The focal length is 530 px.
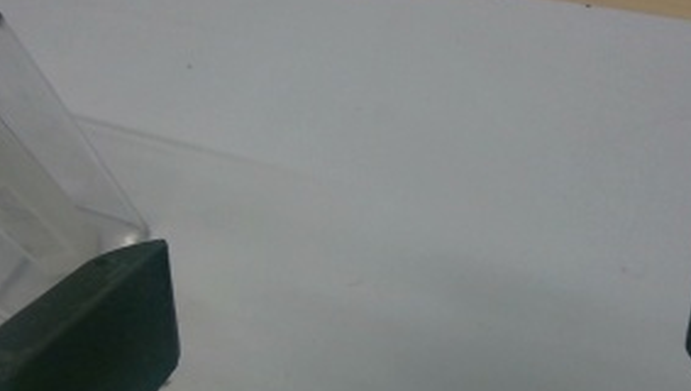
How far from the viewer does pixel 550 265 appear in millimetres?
198

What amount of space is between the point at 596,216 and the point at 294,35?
185mm

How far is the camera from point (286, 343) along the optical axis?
190mm

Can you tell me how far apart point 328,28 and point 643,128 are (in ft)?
0.56

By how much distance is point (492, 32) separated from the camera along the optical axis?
0.929 ft

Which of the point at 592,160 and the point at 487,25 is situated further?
the point at 487,25

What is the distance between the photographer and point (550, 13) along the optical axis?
0.29 m

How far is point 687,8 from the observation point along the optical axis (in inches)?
12.21

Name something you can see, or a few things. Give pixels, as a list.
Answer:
- box (23, 162)

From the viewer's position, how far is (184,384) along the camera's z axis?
0.18 m

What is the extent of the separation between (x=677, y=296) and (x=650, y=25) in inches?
6.35

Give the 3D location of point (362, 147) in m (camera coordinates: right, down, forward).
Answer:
(0.008, -0.021, 0.244)

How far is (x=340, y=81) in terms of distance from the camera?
272mm

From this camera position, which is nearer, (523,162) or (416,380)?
(416,380)

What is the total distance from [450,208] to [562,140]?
6.4 cm

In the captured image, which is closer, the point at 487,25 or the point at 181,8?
the point at 487,25

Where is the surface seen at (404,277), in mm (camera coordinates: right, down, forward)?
(23, 31, 202)

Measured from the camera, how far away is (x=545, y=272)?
19.6 cm
